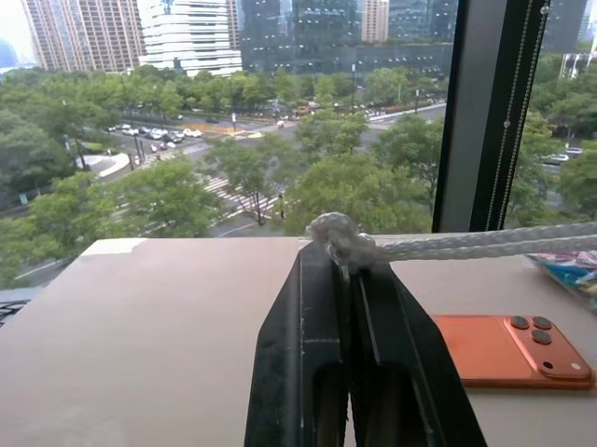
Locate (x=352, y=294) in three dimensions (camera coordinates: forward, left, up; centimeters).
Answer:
(7.6, -1.1, -1.4)

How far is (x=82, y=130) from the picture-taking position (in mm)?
1010

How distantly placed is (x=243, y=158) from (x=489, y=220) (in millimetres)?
673

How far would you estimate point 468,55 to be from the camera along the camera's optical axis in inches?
35.29

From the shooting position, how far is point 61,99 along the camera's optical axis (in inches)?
38.59

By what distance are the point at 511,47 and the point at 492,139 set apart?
187mm

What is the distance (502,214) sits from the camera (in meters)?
0.881

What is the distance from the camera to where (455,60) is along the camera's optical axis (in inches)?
38.49

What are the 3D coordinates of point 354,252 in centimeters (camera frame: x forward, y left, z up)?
(8.1, -1.2, -0.6)

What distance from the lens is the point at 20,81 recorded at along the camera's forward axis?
3.147ft

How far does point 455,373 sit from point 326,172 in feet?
3.460

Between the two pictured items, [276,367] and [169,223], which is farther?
[169,223]

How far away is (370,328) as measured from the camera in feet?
0.216

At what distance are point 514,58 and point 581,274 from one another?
1.777 ft

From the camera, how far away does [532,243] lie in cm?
8.6

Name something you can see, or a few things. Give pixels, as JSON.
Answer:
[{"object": "orange phone", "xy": [509, 349]}]

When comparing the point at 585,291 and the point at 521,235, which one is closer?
the point at 521,235

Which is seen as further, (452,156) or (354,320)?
(452,156)
